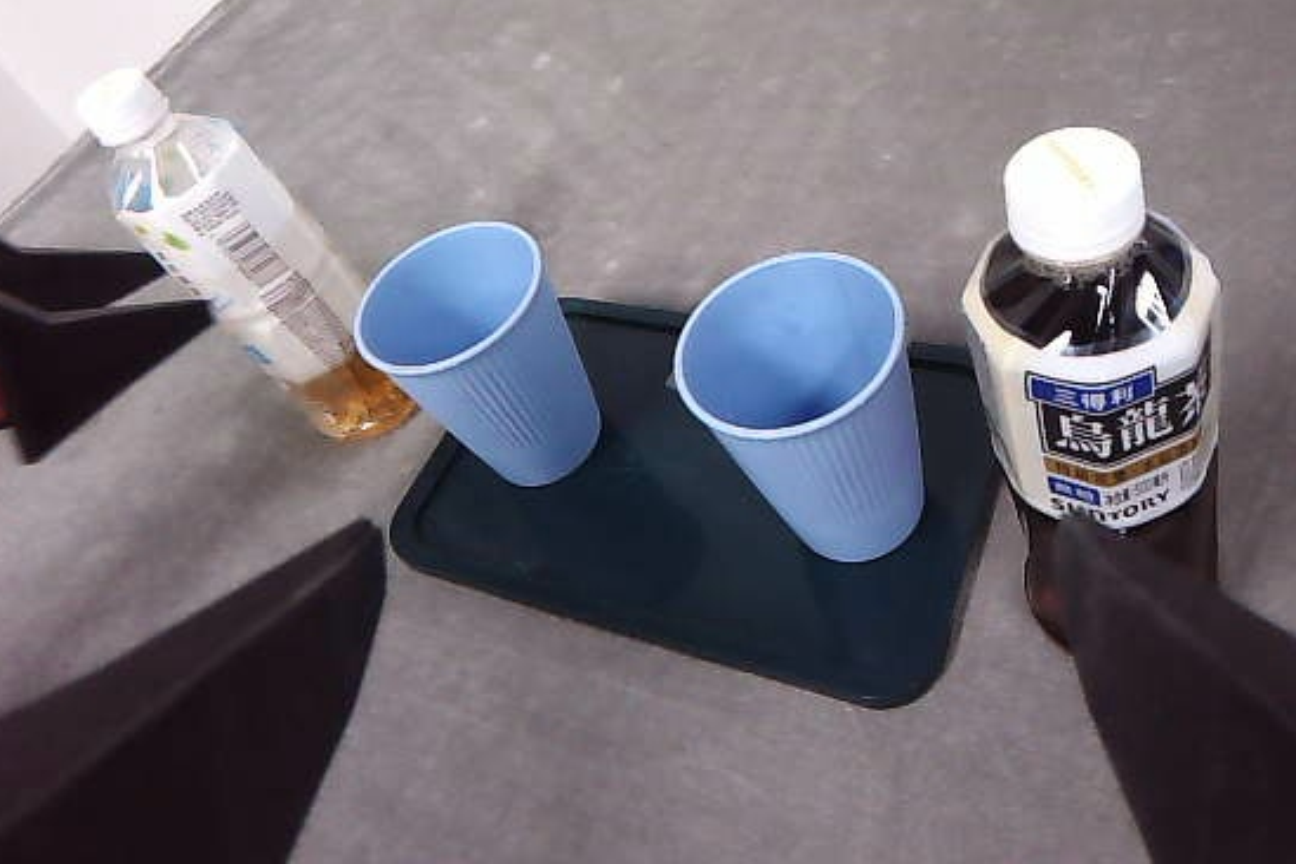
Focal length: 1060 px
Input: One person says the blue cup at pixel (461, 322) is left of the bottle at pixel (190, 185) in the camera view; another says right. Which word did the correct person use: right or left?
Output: Right
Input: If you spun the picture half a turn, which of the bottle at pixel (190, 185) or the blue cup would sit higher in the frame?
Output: The blue cup
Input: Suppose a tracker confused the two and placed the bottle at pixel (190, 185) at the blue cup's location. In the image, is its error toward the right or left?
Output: Right
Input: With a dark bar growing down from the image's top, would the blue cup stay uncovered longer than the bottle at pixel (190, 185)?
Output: Yes
